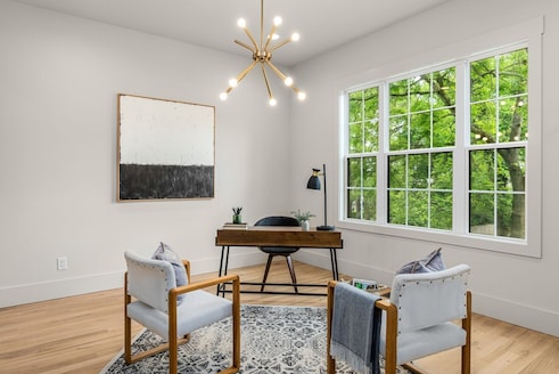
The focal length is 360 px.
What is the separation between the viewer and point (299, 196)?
537 cm

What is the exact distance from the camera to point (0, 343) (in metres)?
2.60

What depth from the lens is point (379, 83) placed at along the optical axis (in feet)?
14.3

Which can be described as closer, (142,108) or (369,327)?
(369,327)

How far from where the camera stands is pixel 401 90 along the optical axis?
13.7 ft

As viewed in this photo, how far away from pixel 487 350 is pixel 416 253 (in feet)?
4.32

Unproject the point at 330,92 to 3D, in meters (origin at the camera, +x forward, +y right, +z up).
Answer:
(4.87, 0.67, 1.24)

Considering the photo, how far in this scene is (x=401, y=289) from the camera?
1.82 m

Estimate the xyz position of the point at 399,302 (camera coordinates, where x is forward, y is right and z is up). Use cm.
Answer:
(183, 58, -56)

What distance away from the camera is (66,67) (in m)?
3.65

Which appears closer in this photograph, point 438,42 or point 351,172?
point 438,42

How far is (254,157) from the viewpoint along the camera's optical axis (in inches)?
203

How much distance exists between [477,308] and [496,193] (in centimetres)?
107

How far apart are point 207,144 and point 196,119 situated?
1.13 feet

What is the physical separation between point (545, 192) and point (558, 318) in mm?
989

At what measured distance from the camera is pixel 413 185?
4085mm

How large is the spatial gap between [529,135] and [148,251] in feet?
12.9

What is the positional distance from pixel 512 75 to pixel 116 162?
397 centimetres

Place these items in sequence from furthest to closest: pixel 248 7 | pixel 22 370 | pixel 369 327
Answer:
pixel 248 7
pixel 22 370
pixel 369 327

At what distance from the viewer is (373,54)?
4340 mm

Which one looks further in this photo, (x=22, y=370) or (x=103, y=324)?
(x=103, y=324)

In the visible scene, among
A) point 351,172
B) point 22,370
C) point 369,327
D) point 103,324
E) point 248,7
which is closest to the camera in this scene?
point 369,327

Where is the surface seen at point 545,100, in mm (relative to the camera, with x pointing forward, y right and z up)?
(3052, 2117, 687)
